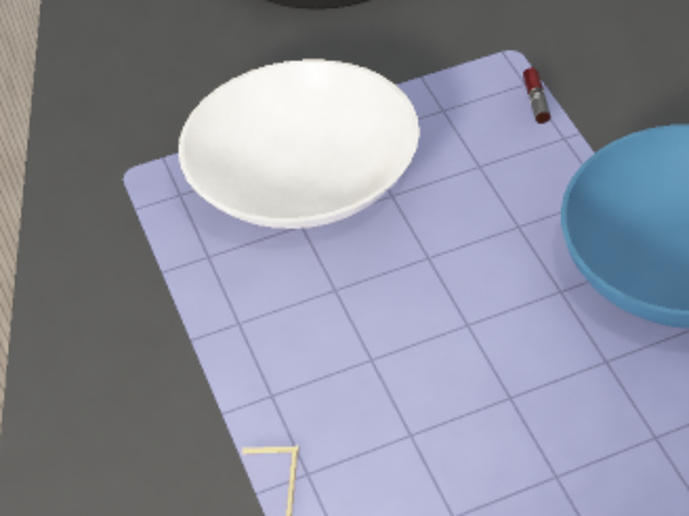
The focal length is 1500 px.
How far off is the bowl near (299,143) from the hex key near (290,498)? They're about 10.6 inches apart.
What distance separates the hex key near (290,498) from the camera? Somewhere near 30.5 inches.
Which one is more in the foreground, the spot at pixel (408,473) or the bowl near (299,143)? The spot at pixel (408,473) sits closer.
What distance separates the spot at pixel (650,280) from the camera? It's about 33.3 inches away.
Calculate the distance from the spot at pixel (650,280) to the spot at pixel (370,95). Close to 8.7 inches.
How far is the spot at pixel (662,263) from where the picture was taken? The camera is 33.7 inches from the spot at pixel (662,263).
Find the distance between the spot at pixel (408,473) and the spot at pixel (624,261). Best guess: 7.4 inches.
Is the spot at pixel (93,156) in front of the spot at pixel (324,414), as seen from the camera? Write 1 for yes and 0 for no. 0
